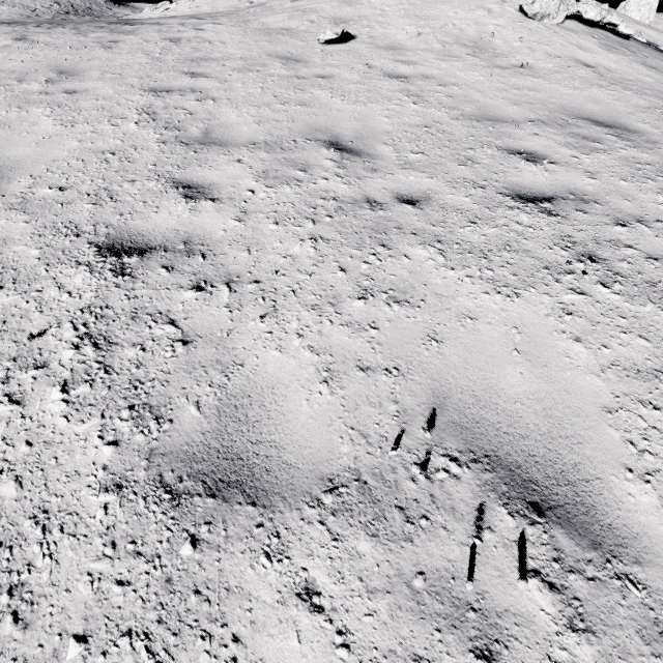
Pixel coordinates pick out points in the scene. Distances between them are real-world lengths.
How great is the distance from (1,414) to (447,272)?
10.6 ft

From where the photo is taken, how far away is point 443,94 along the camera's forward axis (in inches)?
218

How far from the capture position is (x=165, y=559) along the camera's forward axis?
5.20 ft

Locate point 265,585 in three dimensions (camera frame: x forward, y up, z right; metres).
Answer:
(1.54, -1.18, -0.31)

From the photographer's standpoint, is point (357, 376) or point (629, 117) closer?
point (357, 376)

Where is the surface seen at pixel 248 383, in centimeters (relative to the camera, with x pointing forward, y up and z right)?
(215, -34, -54)

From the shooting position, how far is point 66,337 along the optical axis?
7.61 feet

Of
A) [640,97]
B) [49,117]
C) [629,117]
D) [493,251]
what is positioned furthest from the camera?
[640,97]

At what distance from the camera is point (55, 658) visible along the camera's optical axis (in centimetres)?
138

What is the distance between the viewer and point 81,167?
3.78m

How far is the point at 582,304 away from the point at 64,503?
3.70 metres

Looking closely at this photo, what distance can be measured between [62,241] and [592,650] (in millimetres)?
4409

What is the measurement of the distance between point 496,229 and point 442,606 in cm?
305

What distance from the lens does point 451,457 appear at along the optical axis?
1.92 meters

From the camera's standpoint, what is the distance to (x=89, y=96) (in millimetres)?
5152

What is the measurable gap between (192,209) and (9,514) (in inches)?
106

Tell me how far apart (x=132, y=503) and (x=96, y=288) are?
1714mm

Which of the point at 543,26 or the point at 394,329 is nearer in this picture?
the point at 394,329

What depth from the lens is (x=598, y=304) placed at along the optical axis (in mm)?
2676

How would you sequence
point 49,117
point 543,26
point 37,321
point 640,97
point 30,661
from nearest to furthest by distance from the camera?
1. point 30,661
2. point 37,321
3. point 49,117
4. point 640,97
5. point 543,26

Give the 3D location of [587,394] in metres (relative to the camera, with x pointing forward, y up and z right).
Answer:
(2.18, -0.41, 1.69)

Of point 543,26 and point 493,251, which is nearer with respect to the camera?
point 493,251

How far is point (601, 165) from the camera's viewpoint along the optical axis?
416 cm
